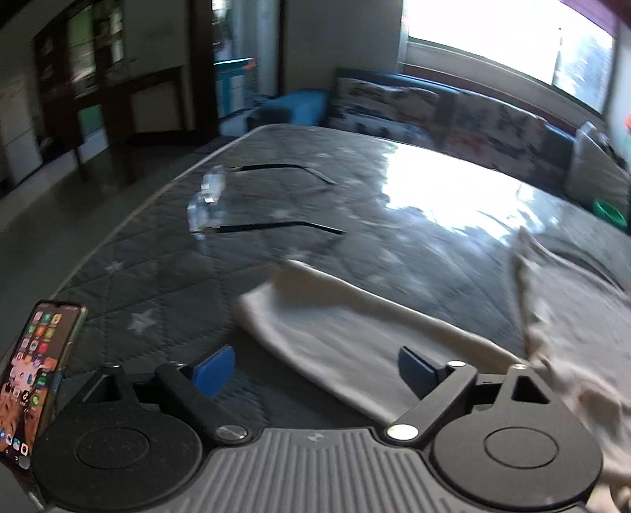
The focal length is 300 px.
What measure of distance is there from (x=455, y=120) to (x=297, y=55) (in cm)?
114.4

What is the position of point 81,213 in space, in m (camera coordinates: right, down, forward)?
(-1.757, -0.481, 1.622)

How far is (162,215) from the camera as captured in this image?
312mm

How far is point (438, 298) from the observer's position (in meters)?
0.241

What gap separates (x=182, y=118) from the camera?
2.123m

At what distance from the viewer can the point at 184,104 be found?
79.87 inches

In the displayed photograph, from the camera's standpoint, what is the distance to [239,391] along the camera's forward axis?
0.577 ft

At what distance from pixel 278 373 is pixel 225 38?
4.105 m

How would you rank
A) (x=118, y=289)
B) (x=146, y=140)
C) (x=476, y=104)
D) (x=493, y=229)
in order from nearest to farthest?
(x=118, y=289) → (x=493, y=229) → (x=476, y=104) → (x=146, y=140)

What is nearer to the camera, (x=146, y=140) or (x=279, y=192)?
(x=279, y=192)

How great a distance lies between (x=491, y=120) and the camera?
1333 millimetres

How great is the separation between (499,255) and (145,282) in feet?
1.227

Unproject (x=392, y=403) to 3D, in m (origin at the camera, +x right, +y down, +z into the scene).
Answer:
(0.048, 0.079, 0.169)

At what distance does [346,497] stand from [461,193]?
1.451ft

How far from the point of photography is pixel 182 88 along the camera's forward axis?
6.276 feet

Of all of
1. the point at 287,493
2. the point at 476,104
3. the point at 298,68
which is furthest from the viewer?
the point at 298,68

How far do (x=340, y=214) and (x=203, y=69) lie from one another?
251.6cm

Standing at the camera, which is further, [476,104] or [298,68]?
[298,68]

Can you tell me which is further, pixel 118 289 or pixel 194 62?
pixel 194 62

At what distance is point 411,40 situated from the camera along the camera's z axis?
1773mm

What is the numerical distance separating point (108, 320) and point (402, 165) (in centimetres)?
45.4

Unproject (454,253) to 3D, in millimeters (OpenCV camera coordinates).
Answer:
(146, -26, 287)

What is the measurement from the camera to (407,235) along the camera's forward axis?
0.994 feet
